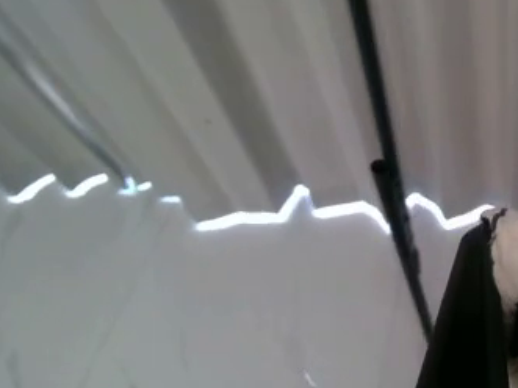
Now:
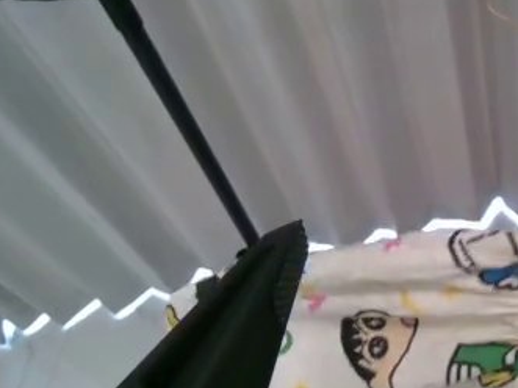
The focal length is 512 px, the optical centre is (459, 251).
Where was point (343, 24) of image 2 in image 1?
out of view
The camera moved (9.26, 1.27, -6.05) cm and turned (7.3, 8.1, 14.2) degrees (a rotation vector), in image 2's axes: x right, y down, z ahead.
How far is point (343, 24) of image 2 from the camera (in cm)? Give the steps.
Same point in image 1: out of view, so can't triangulate
Depth by eye ≈ 101.6 cm
